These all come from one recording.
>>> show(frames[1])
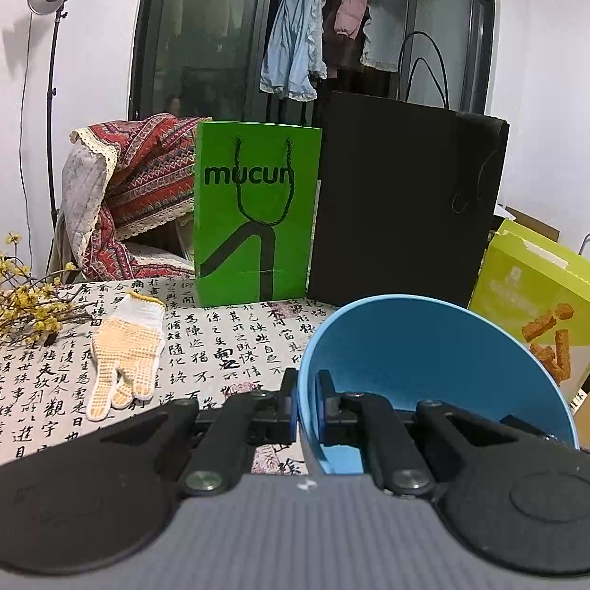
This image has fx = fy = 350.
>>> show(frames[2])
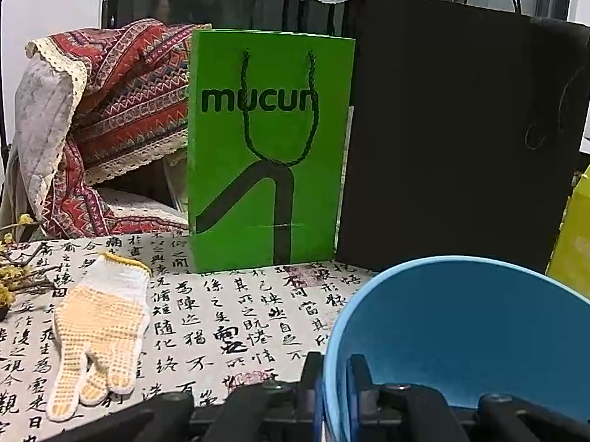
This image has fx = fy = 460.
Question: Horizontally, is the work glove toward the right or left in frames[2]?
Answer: Left.

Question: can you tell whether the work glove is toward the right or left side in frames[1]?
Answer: Left.

